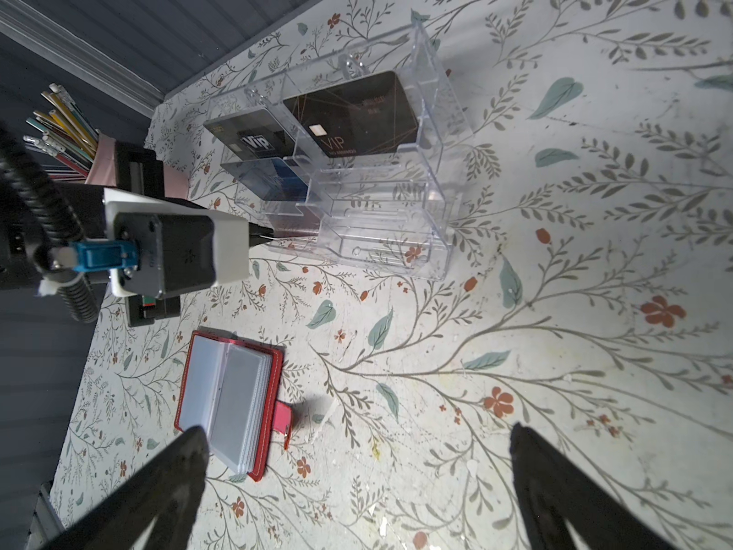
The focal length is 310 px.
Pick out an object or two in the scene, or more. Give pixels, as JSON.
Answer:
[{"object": "clear acrylic box", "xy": [390, 229]}]

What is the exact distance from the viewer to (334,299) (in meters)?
0.268

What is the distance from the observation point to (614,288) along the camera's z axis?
165 millimetres

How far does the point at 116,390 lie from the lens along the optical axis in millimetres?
464

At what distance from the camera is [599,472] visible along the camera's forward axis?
0.505 feet

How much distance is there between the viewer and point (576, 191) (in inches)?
7.19

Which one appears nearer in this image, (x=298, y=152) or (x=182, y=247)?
(x=182, y=247)

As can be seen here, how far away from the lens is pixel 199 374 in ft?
1.095

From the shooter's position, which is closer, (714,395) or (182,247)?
(182,247)

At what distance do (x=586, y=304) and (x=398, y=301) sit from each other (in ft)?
0.380

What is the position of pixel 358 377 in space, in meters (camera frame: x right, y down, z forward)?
(-0.007, 0.074, 0.240)

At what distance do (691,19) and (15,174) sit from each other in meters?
0.318

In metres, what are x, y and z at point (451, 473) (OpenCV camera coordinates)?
(0.052, 0.113, 0.191)

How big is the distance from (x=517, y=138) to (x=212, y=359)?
0.337 m

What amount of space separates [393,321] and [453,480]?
10.0 cm

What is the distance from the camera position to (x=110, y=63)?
579 millimetres

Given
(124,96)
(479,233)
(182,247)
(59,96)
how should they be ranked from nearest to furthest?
(182,247) < (479,233) < (59,96) < (124,96)

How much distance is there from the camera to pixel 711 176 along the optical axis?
0.152m
